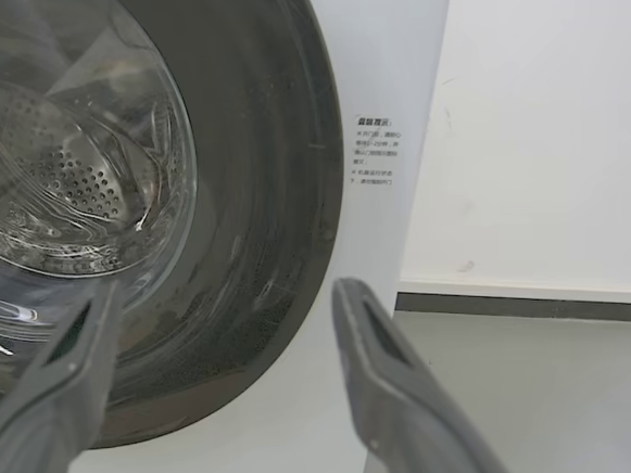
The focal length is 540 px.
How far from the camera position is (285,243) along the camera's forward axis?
0.36 metres

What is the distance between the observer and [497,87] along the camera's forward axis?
994mm

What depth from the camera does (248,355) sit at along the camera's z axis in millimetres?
396

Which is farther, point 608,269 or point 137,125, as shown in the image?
point 608,269

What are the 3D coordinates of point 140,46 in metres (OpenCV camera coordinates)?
(-0.120, -0.131, 0.358)

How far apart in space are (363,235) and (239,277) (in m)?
0.10

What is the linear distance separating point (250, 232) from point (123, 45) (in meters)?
0.16

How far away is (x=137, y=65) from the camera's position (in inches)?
14.67

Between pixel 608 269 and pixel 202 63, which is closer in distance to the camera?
pixel 202 63

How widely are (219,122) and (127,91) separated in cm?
9.7

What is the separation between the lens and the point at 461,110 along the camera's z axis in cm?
100.9

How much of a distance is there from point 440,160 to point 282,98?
2.461 feet

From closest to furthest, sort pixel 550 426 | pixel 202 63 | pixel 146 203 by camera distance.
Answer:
1. pixel 202 63
2. pixel 146 203
3. pixel 550 426

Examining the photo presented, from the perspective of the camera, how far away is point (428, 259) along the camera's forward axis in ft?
3.70

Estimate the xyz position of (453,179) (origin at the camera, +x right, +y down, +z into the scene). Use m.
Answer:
(0.246, -0.105, 1.059)

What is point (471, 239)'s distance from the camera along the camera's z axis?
111.1 centimetres

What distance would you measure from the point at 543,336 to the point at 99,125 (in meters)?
0.96

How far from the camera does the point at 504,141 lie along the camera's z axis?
3.389 ft

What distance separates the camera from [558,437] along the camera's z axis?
0.85 meters

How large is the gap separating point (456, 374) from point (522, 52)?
1.813 ft

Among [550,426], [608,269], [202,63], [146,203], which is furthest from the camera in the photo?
[608,269]

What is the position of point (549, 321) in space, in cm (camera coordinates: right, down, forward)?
(45.6, 17.1, 115.9)

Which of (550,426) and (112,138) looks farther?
(550,426)
